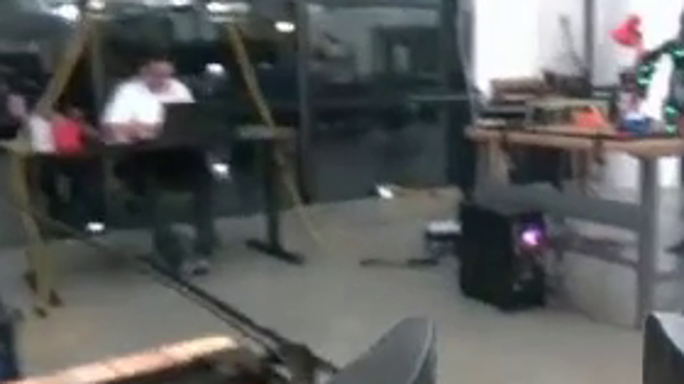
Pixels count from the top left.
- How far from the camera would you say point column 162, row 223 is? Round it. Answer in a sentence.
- The distance from the camera to point column 162, row 223 is 4.8 meters.
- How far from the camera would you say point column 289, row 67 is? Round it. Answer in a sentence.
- The distance from the camera to point column 289, row 67 is 5.3 meters.
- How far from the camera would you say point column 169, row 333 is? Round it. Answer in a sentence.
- The distance from the camera to point column 169, row 333 is 3.7 meters.
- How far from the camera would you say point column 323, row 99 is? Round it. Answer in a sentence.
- The distance from the camera to point column 323, row 99 is 5.4 meters.
